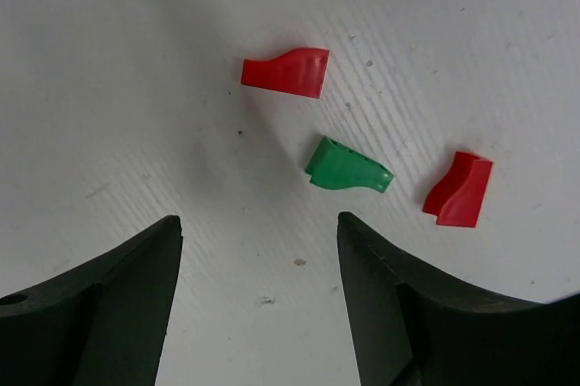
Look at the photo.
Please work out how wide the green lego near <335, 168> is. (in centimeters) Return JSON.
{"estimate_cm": 1.6}
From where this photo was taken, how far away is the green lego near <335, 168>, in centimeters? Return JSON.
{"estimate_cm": 16.8}
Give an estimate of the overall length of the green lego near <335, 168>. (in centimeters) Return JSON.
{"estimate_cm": 3.4}
